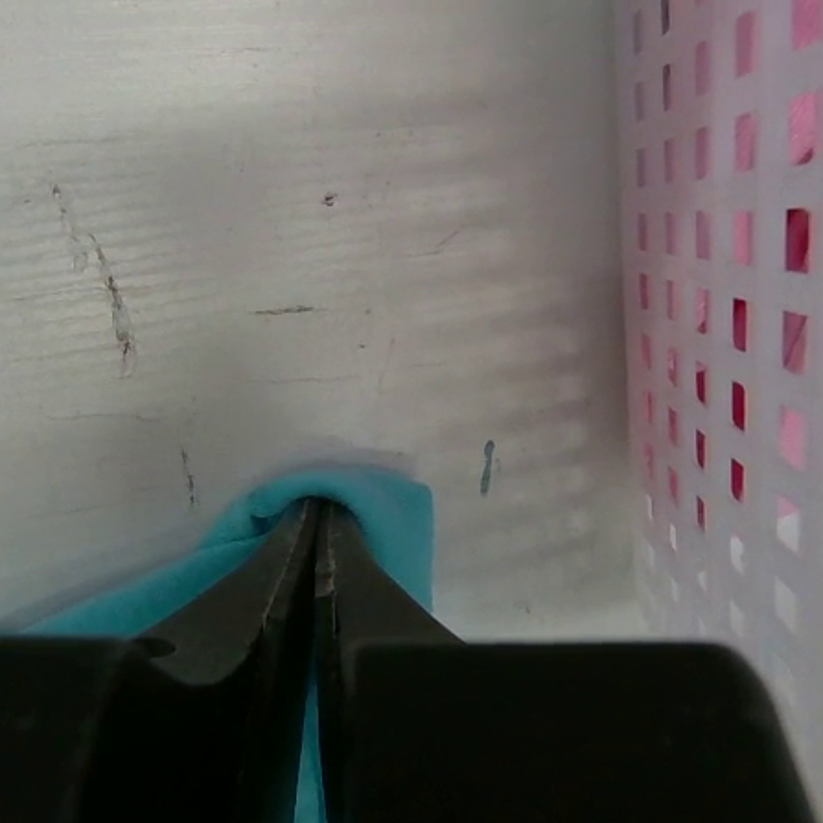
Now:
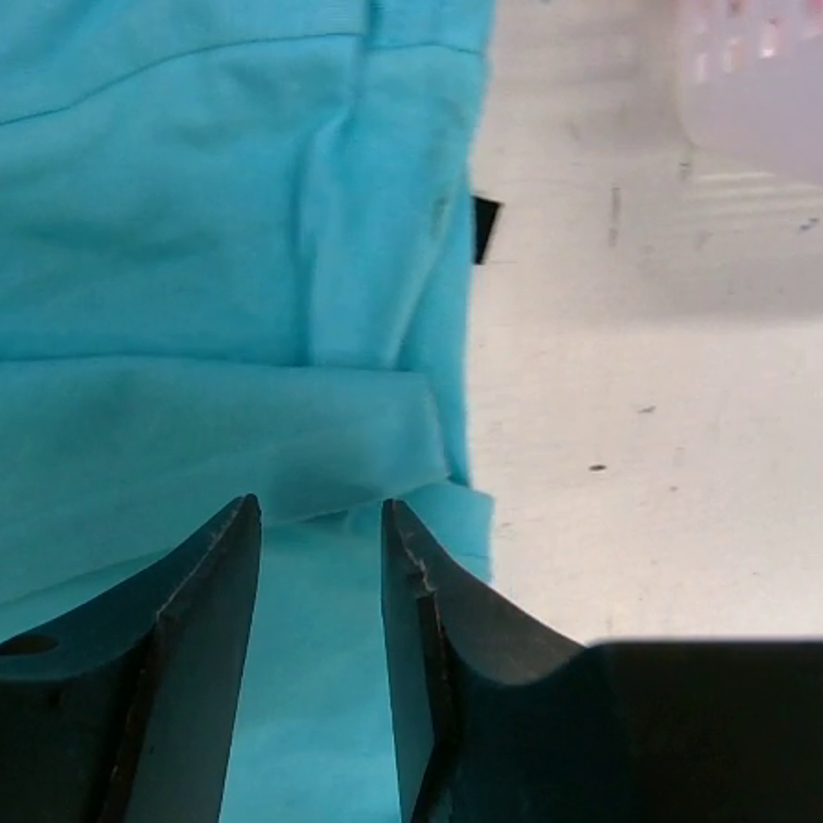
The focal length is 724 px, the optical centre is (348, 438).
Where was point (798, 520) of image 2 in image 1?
out of view
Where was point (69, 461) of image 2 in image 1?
out of view
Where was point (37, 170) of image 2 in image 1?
out of view
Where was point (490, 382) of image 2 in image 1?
out of view
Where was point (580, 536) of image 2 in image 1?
out of view
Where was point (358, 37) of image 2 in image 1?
hidden
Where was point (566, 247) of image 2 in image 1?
hidden
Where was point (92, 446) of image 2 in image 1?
out of view
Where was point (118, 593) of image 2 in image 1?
on the gripper
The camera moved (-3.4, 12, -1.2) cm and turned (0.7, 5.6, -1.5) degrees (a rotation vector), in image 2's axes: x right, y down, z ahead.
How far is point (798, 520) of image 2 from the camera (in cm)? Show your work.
Same point in image 1: out of view, so can't triangulate
Depth ≈ 23.1 cm
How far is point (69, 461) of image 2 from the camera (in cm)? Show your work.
Same point in image 1: out of view, so can't triangulate
Depth ≈ 15.7 cm
